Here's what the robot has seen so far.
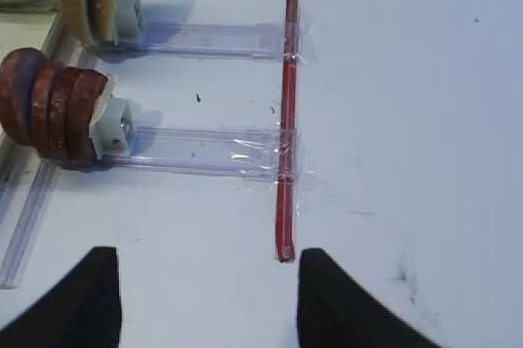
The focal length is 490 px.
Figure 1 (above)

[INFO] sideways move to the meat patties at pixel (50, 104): left: 9.7 centimetres
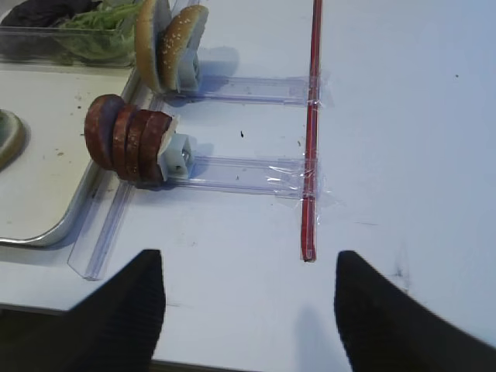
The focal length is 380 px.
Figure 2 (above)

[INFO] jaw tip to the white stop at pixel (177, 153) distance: 21.1 centimetres
